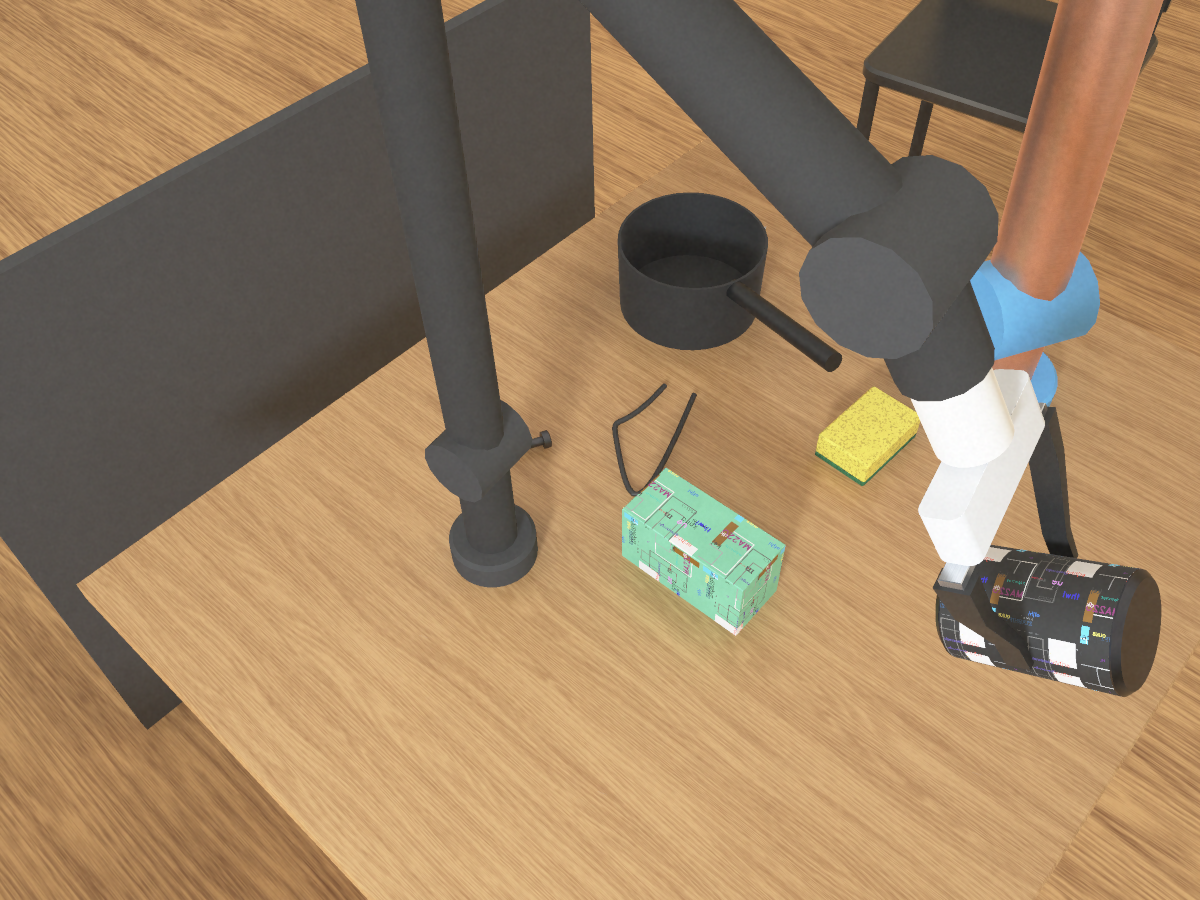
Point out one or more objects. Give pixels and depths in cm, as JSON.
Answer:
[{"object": "box", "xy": [701, 550], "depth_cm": 99.5}]

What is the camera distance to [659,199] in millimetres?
1295

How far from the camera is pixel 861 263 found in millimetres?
471

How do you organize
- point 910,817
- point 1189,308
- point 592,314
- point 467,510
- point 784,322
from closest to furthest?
point 910,817
point 467,510
point 784,322
point 592,314
point 1189,308

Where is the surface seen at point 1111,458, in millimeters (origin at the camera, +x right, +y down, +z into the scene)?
(537, 9, 1156)

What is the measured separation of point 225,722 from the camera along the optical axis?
3.217ft

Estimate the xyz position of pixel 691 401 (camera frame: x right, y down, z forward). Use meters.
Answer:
(0.100, -0.053, 1.209)

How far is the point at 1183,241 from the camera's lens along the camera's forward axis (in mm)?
2408

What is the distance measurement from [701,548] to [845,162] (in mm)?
559

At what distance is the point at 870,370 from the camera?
1.242 meters

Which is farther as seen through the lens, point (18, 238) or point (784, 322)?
point (18, 238)

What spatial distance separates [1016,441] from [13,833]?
1593mm

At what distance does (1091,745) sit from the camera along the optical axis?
0.954 m

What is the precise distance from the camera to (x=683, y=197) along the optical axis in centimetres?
130.2

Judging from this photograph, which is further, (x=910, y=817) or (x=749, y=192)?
(x=749, y=192)

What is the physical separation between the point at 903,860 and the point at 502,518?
1.468ft

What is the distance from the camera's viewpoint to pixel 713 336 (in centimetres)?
125.4

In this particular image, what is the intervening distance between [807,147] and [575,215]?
4.619 feet
